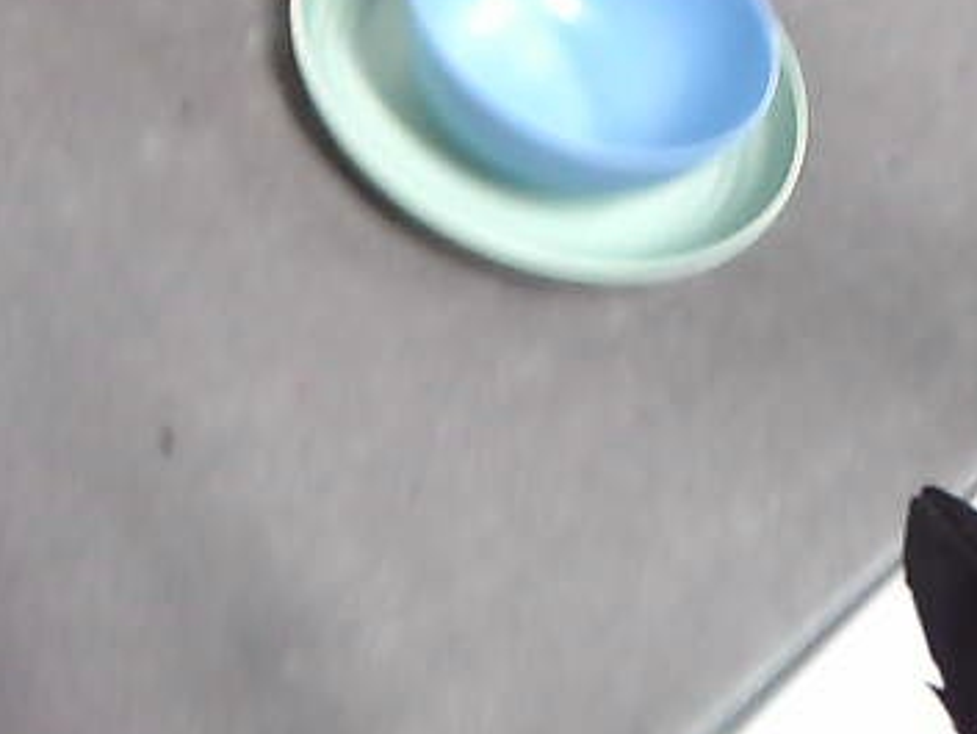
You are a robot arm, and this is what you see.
Which side of the green plate near (676, 228) do I nudge, right or left, so it ends up closer to the middle of the image? right
If you stood in front of the camera looking at it, would the green plate near (676, 228) be on your right? no
